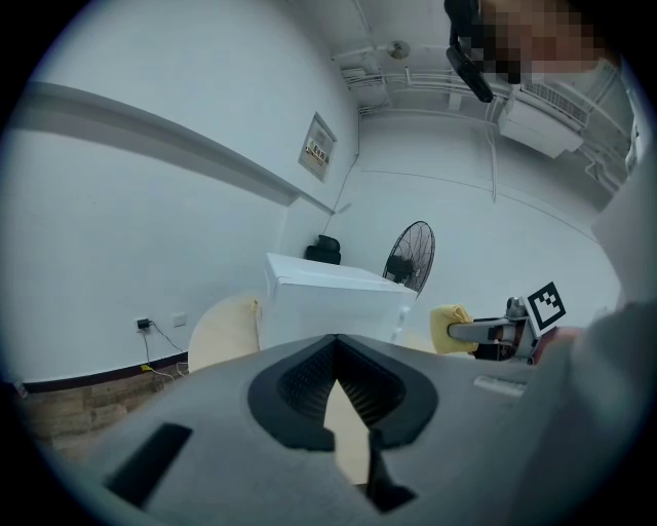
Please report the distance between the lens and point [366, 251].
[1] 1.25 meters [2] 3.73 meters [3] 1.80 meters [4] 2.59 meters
3
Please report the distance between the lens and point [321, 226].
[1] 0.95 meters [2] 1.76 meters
2
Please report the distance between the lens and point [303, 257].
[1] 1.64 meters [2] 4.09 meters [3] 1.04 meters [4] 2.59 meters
1
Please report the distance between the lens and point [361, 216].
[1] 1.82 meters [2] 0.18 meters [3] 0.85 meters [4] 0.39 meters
1
